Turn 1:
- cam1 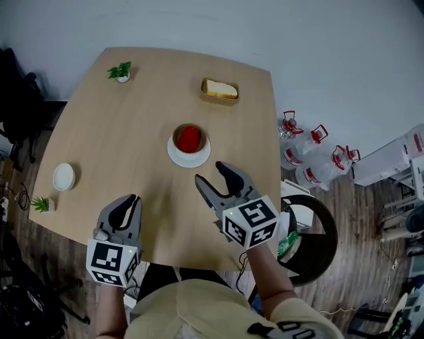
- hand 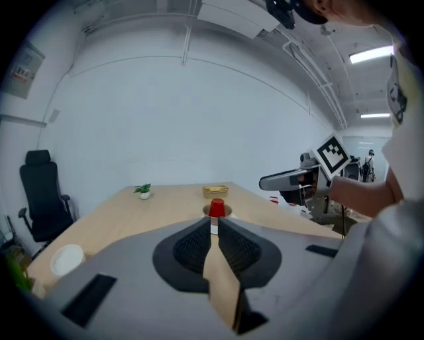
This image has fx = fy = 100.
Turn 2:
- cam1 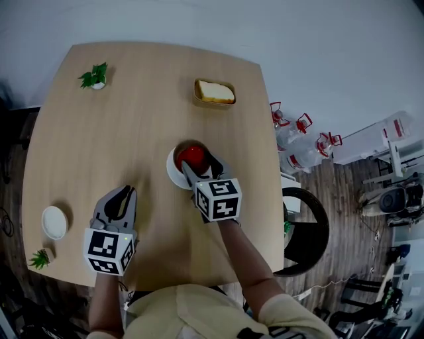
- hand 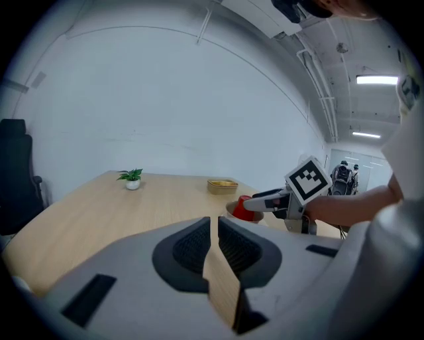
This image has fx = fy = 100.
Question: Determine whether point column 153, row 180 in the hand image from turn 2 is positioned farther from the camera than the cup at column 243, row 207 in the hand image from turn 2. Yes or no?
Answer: yes

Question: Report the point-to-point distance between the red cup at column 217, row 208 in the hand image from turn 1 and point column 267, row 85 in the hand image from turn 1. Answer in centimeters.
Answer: 182.5

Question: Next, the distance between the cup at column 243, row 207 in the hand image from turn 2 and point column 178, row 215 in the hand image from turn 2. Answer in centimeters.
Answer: 19.7

